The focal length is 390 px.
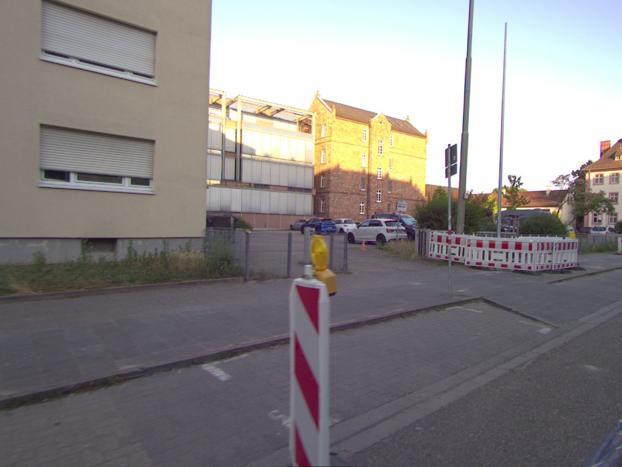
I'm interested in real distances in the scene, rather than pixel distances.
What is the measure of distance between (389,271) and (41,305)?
8.38m

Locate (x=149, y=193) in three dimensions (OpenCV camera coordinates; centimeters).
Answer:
(-426, -103, 1035)

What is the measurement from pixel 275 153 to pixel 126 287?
47504mm

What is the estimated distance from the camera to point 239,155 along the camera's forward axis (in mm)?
50814

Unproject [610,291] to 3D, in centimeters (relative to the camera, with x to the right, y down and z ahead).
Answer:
(731, 135, 920)

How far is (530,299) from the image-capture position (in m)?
7.83

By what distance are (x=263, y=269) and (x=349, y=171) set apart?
53.1 m

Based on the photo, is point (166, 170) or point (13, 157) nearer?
point (13, 157)

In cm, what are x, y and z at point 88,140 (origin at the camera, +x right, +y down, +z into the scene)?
(-544, -218, 959)

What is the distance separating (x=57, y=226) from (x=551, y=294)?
11.4 m

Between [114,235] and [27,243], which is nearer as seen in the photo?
[27,243]

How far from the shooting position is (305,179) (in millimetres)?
56105

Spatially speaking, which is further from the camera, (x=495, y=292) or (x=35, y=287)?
(x=495, y=292)

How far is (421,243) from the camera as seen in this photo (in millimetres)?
15993

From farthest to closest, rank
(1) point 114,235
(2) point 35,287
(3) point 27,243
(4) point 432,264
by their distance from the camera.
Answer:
(4) point 432,264
(1) point 114,235
(3) point 27,243
(2) point 35,287

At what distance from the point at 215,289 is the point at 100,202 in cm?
426

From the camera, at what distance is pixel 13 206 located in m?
8.73

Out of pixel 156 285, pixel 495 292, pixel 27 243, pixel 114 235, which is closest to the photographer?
pixel 156 285

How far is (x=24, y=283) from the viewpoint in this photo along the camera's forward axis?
6645mm

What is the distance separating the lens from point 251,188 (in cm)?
5149

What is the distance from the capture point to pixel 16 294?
627 centimetres

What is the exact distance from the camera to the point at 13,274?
7.18m

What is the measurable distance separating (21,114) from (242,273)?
5.94 m
